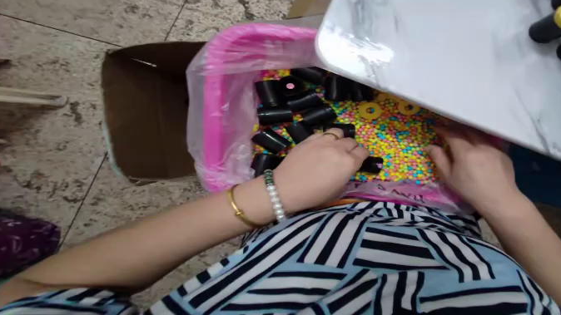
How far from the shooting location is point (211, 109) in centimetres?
30.1

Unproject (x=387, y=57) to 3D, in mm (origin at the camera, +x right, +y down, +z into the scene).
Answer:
(96, -124, 223)

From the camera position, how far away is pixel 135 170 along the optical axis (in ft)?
2.57

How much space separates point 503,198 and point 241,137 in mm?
301

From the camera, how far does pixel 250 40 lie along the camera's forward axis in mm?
281

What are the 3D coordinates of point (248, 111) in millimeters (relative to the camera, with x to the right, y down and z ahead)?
(-35, -72, 333)

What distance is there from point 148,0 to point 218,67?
1037 millimetres

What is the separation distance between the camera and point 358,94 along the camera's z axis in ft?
1.10

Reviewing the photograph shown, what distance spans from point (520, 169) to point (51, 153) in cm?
154.3

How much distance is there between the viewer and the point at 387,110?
35.3 centimetres

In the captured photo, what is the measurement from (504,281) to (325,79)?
32.3 centimetres

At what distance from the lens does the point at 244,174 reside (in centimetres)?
34.3

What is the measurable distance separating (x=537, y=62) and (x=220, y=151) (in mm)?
350

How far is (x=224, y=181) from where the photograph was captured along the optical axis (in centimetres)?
33.7

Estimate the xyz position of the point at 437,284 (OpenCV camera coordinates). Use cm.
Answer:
(10.9, 11.9, 18.4)

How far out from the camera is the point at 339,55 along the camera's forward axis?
233mm

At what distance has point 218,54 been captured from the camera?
28.1 cm
